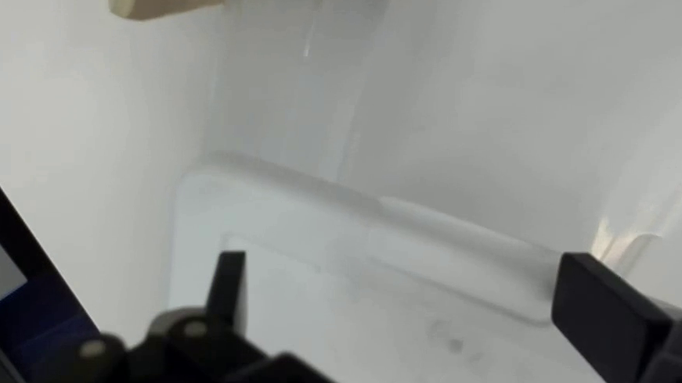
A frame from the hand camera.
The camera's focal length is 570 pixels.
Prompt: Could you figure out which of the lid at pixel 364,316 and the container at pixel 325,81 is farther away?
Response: the container

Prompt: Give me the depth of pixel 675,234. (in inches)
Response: around 10.7 inches

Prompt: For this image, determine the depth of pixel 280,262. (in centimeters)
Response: around 19.9 centimeters

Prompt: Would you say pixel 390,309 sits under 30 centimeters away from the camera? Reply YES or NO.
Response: YES

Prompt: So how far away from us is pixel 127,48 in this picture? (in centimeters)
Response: around 32.8 centimeters

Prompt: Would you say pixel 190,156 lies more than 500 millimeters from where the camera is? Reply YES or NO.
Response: NO

